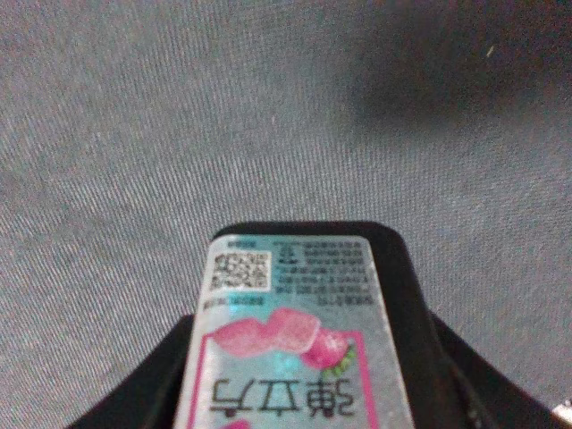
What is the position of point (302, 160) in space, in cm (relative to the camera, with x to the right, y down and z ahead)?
(0.7, -2.0, 21.4)

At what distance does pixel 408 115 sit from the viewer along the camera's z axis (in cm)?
20.3

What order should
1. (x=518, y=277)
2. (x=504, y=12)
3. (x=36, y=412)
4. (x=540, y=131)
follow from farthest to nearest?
1. (x=36, y=412)
2. (x=518, y=277)
3. (x=540, y=131)
4. (x=504, y=12)

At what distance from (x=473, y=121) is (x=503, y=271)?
7.4 cm

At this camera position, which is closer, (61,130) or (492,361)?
(61,130)

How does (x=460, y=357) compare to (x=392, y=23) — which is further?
(x=392, y=23)

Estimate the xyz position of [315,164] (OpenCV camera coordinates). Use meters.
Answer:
(0.012, -0.019, 0.215)

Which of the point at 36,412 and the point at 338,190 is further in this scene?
the point at 36,412

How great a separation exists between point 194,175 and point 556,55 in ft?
0.457

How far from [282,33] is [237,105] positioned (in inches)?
1.22

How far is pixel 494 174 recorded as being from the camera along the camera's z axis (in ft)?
0.706

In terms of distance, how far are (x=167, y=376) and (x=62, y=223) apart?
0.168 metres

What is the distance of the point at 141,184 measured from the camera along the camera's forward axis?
0.220 m

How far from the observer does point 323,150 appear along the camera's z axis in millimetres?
211

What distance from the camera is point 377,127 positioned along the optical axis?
0.206 metres

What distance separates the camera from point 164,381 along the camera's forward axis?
8.0cm

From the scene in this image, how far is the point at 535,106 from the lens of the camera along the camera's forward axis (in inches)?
7.91

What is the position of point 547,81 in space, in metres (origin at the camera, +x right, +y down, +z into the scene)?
(0.094, -0.046, 0.196)

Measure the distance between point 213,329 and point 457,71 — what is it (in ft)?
0.486

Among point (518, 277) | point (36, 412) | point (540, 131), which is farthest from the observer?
point (36, 412)

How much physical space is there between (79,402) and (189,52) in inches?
7.63

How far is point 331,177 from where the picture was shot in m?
0.217

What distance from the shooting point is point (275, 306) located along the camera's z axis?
89 millimetres
